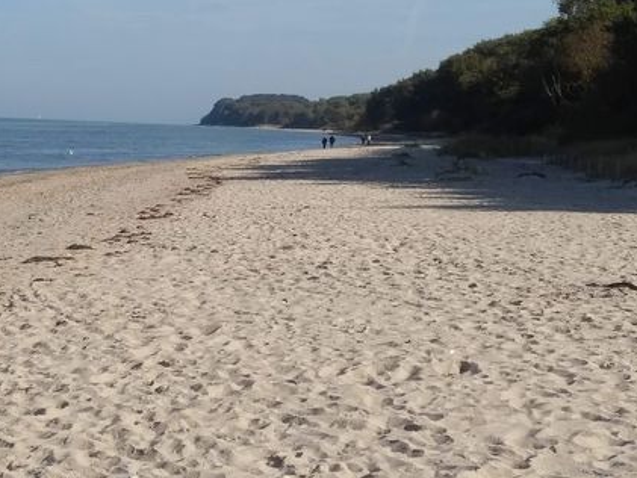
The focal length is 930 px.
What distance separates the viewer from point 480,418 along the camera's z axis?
19.2 feet

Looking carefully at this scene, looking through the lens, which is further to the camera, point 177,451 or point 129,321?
point 129,321

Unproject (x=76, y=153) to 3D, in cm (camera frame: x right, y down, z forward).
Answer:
(-1853, -654, 6999)

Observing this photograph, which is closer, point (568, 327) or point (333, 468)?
point (333, 468)

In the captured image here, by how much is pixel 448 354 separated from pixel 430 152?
164 feet

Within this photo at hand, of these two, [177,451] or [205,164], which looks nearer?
[177,451]

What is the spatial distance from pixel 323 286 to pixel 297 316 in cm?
158

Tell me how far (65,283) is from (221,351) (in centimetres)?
405

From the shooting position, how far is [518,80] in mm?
70069

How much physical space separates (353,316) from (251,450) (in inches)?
142

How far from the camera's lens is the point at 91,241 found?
599 inches

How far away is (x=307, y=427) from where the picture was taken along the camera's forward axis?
18.9ft

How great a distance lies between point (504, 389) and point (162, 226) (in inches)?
456

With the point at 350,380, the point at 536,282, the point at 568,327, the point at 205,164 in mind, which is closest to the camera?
the point at 350,380

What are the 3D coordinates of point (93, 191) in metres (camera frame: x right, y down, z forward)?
(-7.01, -1.48, 28.47)

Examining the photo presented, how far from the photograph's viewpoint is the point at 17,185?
33.7m

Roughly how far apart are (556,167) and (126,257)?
26714mm

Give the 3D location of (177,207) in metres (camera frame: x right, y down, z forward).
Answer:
(-3.25, -0.71, 21.28)

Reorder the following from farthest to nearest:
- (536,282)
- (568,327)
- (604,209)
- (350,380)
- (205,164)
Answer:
(205,164), (604,209), (536,282), (568,327), (350,380)

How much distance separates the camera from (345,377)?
680cm

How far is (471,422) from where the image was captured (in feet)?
19.0

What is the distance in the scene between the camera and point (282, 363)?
23.6 ft

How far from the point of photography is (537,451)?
5314mm
